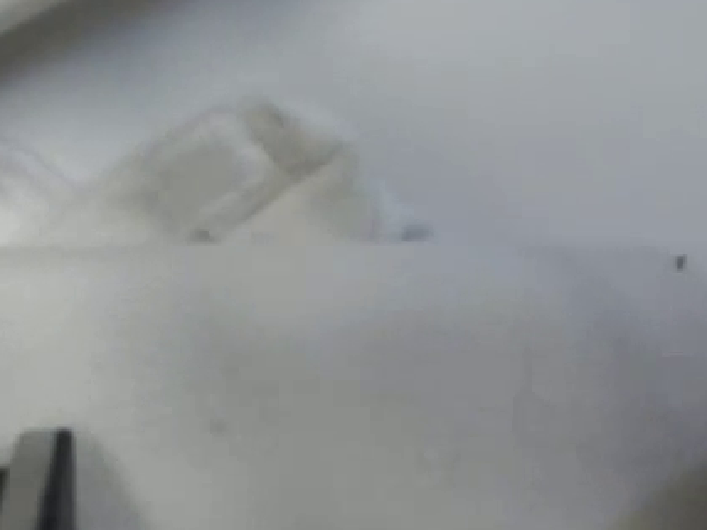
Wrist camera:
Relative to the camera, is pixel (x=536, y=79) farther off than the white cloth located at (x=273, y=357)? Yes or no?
Yes.
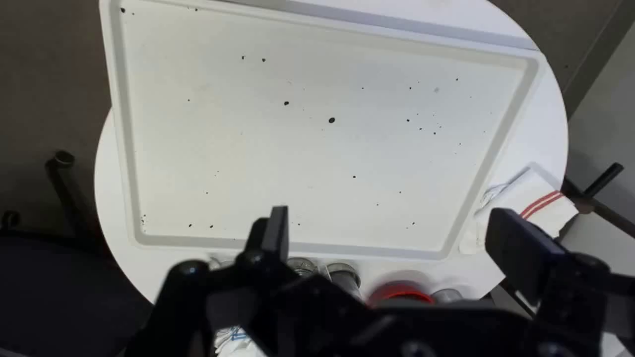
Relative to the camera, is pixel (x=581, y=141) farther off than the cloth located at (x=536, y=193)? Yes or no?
Yes.
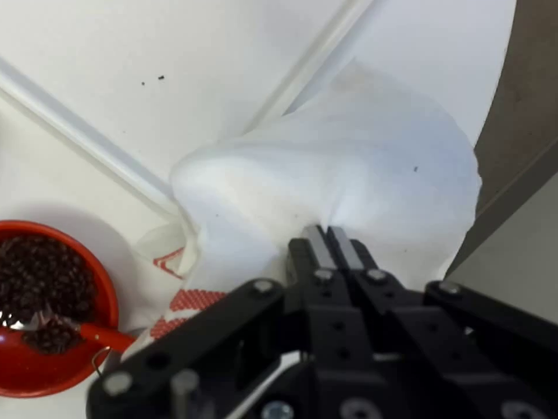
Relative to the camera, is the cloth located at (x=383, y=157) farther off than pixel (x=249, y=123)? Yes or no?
No.
